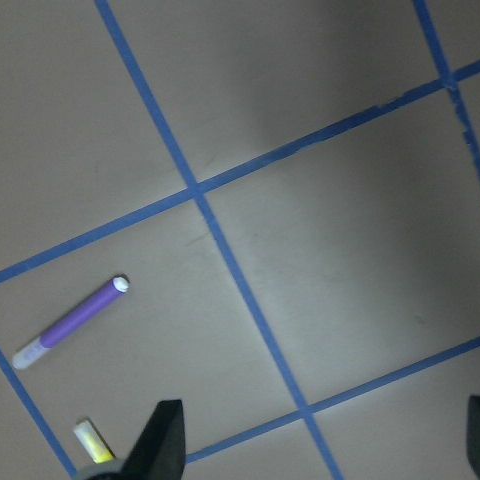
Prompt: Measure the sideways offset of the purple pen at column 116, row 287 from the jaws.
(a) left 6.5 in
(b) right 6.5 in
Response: (a) left 6.5 in

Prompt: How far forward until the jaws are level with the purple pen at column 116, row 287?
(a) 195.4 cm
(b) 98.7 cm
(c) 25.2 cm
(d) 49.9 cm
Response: (c) 25.2 cm

